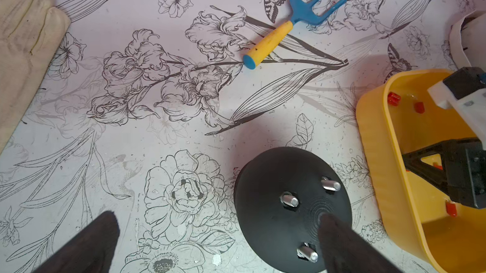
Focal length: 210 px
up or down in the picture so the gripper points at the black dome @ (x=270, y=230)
Down
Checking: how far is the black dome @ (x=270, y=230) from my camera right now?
7.1 inches
